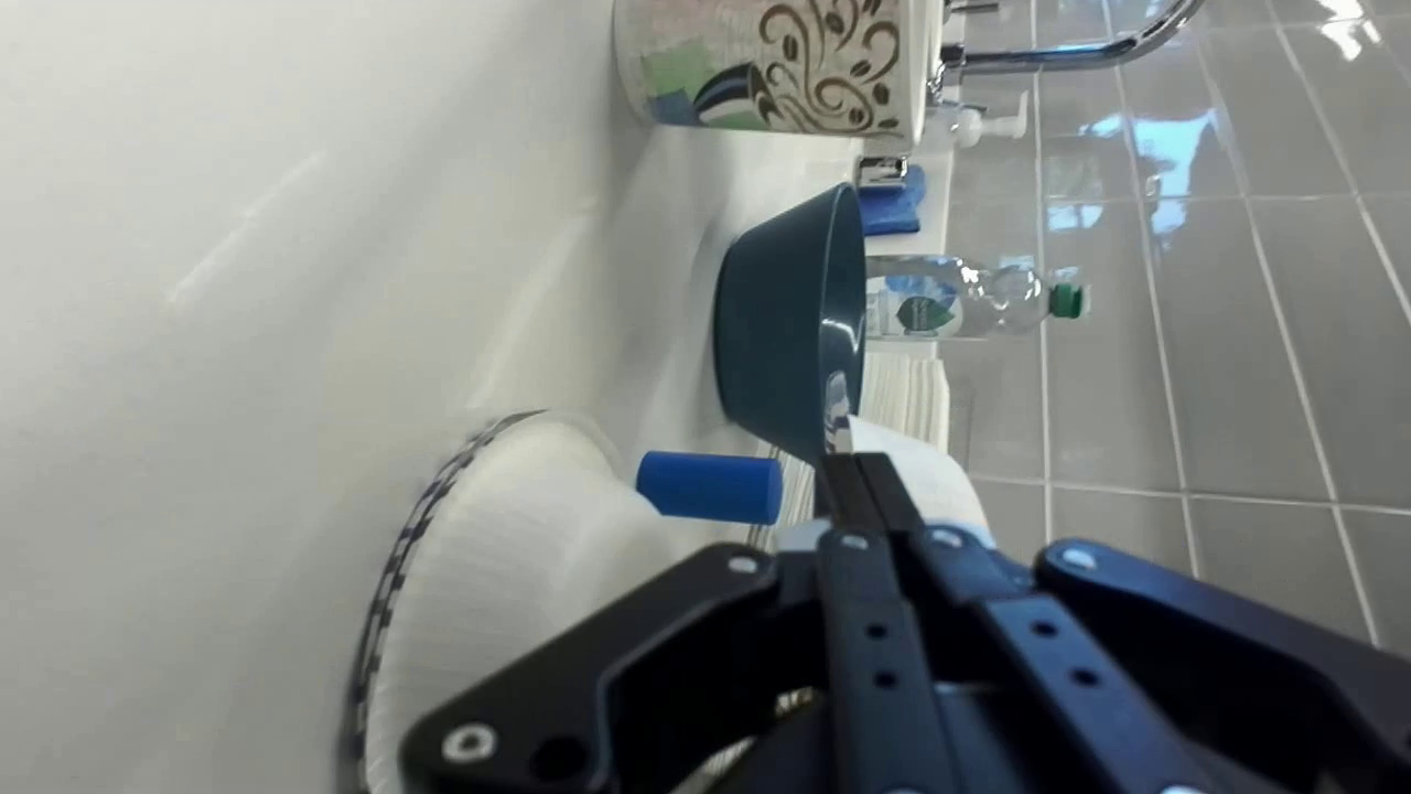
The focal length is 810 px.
The short blue cylinder width?
1. 1.4 centimeters
2. 2.8 centimeters
2
I'm curious how long the short blue cylinder is.
1. 13.5 centimeters
2. 6.5 centimeters
3. 27.9 centimeters
4. 57.7 centimeters
2
Compute the depth of the short blue cylinder in camera coordinates.
1. 54.2 centimeters
2. 35.1 centimeters
3. 83.7 centimeters
4. 129.3 centimeters
2
